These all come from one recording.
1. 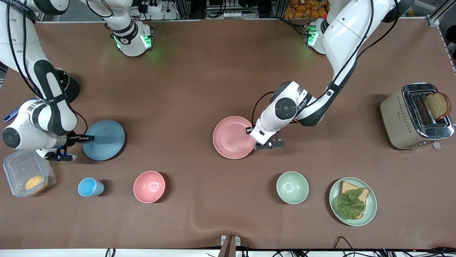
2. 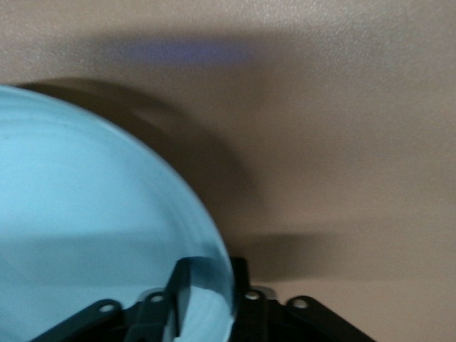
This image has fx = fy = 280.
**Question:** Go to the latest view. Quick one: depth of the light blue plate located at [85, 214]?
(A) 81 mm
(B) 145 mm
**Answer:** B

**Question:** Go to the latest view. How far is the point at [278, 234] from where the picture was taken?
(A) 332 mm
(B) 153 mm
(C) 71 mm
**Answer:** B

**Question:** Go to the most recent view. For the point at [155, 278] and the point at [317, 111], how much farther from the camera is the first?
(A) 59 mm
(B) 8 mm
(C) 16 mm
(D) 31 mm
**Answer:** D

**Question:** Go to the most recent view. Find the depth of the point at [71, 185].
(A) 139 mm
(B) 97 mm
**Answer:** A

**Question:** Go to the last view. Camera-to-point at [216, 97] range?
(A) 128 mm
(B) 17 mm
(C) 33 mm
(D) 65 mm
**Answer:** A

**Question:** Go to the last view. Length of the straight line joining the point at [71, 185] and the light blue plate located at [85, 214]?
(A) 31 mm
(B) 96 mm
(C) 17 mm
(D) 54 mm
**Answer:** C

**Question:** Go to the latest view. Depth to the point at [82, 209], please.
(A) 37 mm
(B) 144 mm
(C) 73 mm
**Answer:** B

